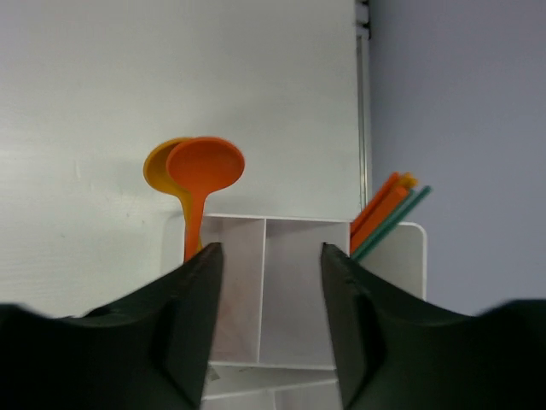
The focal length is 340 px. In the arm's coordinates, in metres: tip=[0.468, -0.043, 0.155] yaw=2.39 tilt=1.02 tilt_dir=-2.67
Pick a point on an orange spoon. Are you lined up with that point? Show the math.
Orange spoon: at (206, 164)
Going straight down, the gripper lands at: (186, 241)
Offset right in the image ≈ -0.018 m, after correcting for the viewing angle (in raw pixels, the point is right of the landing spot)
Offset up in the image ≈ 0.044 m
Image right, in the arm's axes = (cos(yaw), sin(yaw)) = (cos(2.39), sin(2.39)) = (-0.731, 0.683)
Image up, in the arm's axes = (-sin(yaw), cos(yaw)) = (-0.683, -0.731)
Move = offset right · image right + offset up · image up = -0.018 · (-0.731, 0.683) + 0.044 · (-0.683, -0.731) = (-0.017, -0.044) m
Target = tip + move = (0.468, -0.043) + (-0.017, -0.044) = (0.451, -0.087) m
Distance to move = √((-0.017)² + (-0.044)²) = 0.047 m
Lined up (within 0.02 m)? 0.047 ≥ 0.02, so no
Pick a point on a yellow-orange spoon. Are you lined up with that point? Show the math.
Yellow-orange spoon: at (158, 178)
Going straight down, the gripper lands at: (186, 241)
Offset right in the image ≈ -0.040 m
Offset up in the image ≈ 0.037 m
Image right, in the arm's axes = (cos(yaw), sin(yaw)) = (cos(2.39), sin(2.39)) = (-0.731, 0.683)
Image up, in the arm's axes = (-sin(yaw), cos(yaw)) = (-0.683, -0.731)
Move = offset right · image right + offset up · image up = -0.040 · (-0.731, 0.683) + 0.037 · (-0.683, -0.731) = (0.004, -0.054) m
Target = tip + move = (0.468, -0.043) + (0.004, -0.054) = (0.472, -0.097) m
Distance to move = √(0.004² + (-0.054)²) = 0.054 m
Lined up (within 0.02 m)? 0.054 ≥ 0.02, so no
